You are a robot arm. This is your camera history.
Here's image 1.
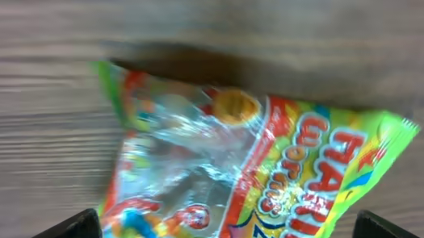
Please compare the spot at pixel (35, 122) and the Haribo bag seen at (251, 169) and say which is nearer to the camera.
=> The Haribo bag seen at (251, 169) sits closer.
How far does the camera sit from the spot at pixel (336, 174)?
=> Looks like 13.3 centimetres.
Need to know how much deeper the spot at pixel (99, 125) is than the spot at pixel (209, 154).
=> 2.8 centimetres, approximately.
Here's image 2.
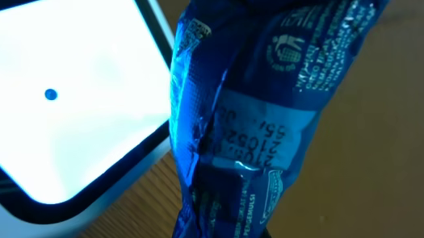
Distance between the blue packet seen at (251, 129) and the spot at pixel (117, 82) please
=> 6.4 centimetres
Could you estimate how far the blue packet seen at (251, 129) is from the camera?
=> Roughly 6.3 centimetres.
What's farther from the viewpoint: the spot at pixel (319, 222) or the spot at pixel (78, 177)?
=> The spot at pixel (319, 222), I'd say.
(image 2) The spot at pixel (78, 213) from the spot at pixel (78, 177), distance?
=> About 1.2 centimetres apart.
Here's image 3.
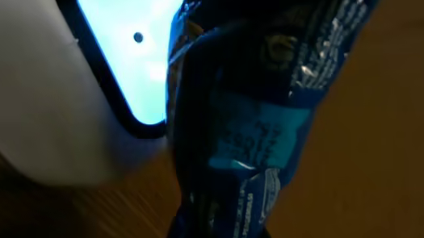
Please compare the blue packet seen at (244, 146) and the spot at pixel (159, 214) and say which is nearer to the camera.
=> The blue packet seen at (244, 146).
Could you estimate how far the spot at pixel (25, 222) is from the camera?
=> Approximately 13.0 centimetres.
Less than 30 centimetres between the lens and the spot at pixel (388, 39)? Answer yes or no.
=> Yes
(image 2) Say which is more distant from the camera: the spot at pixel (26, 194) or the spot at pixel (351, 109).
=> The spot at pixel (351, 109), I'd say.
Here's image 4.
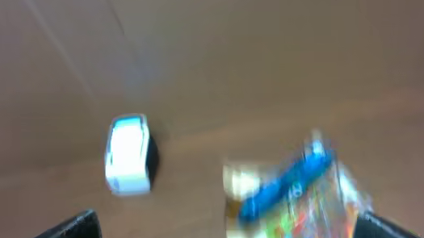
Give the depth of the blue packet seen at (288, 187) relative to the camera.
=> The depth is 39.4 centimetres.
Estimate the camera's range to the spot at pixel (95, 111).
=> It's 63.9 centimetres away.
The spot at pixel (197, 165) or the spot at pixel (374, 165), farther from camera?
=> Probably the spot at pixel (197, 165).
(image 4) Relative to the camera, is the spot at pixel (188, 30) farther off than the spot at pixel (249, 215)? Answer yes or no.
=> Yes
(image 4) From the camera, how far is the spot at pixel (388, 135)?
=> It's 47.8 centimetres away.
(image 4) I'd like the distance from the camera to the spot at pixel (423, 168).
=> I'd estimate 40.4 centimetres.
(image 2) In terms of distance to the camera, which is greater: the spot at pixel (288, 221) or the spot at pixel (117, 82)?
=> The spot at pixel (288, 221), by depth.
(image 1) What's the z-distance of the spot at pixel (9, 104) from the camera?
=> The spot at pixel (9, 104) sits about 15.9 centimetres away.
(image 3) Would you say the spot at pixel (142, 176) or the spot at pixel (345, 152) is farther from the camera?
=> Farther: the spot at pixel (345, 152)
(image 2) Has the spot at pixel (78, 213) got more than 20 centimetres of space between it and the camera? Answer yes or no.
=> No
